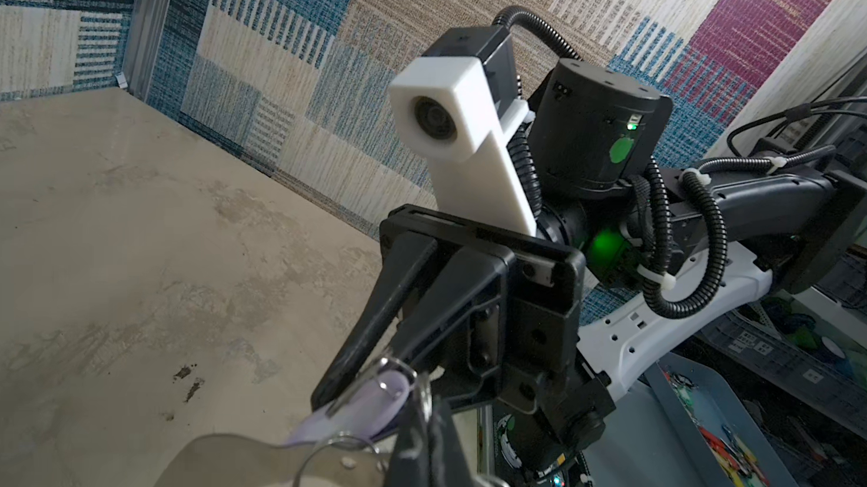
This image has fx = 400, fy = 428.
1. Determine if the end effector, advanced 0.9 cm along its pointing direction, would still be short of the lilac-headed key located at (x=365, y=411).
yes
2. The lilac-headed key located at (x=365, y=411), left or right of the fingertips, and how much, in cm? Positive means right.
-2.0
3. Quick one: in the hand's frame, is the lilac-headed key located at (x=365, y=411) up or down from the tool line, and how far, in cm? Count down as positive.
2.8
